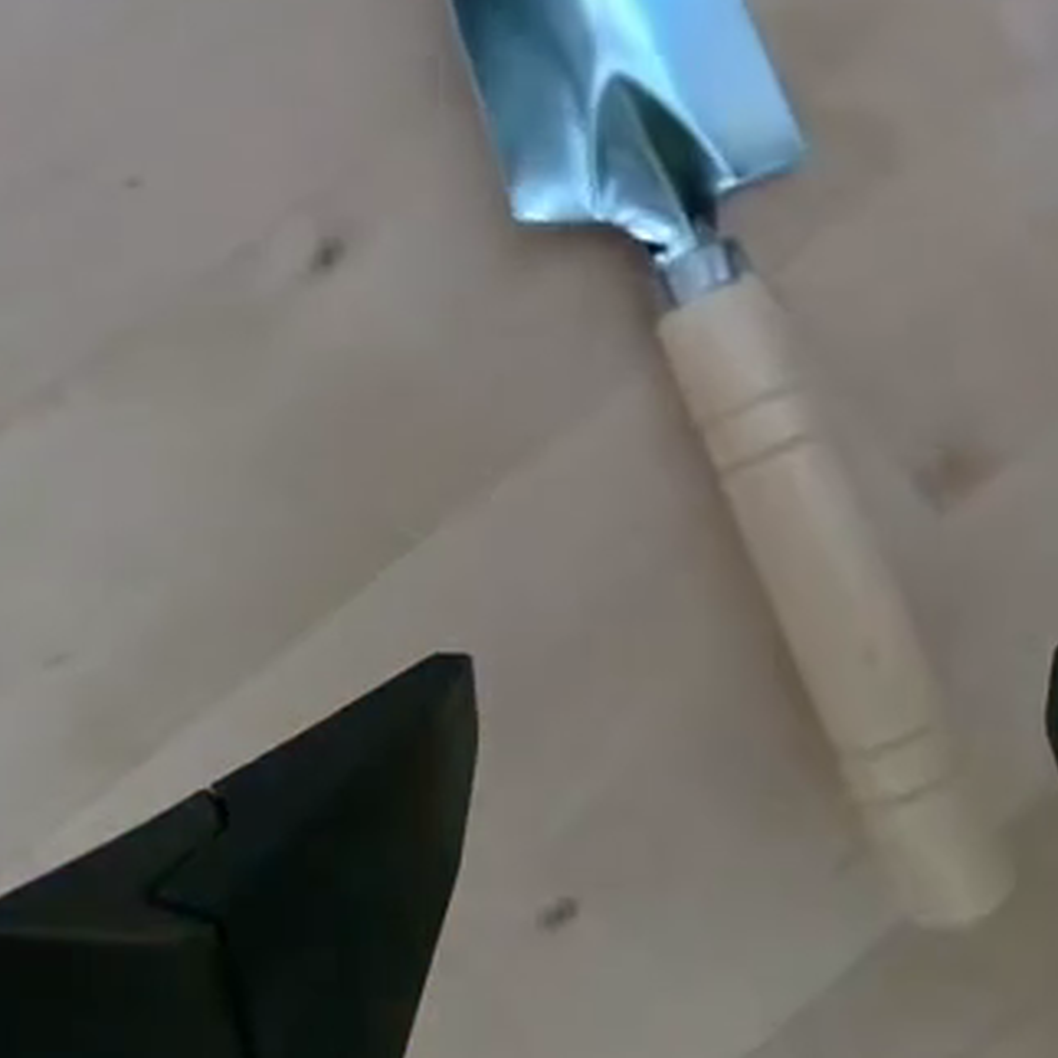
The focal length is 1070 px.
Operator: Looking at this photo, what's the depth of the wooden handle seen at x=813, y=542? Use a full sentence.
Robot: The depth of the wooden handle seen at x=813, y=542 is 160 mm.
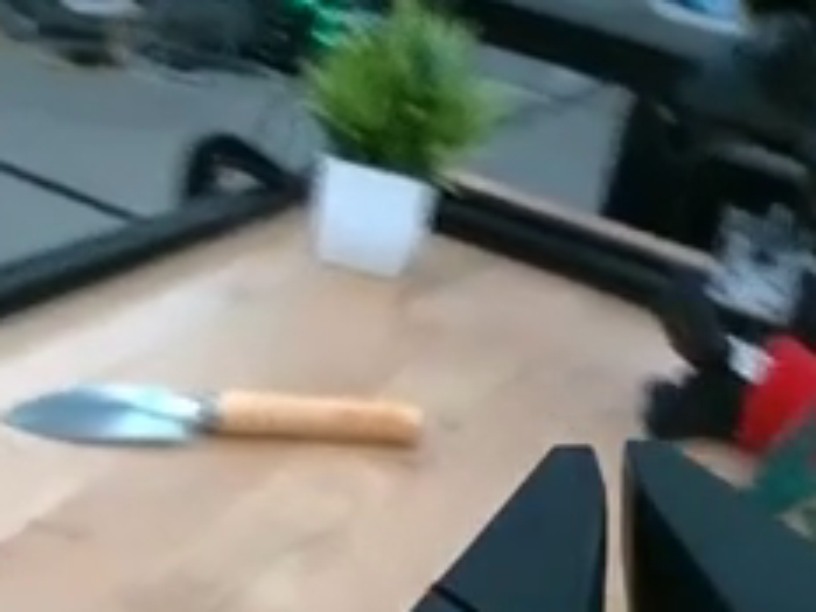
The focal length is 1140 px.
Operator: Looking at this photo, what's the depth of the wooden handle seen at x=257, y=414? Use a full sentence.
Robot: The depth of the wooden handle seen at x=257, y=414 is 483 mm.
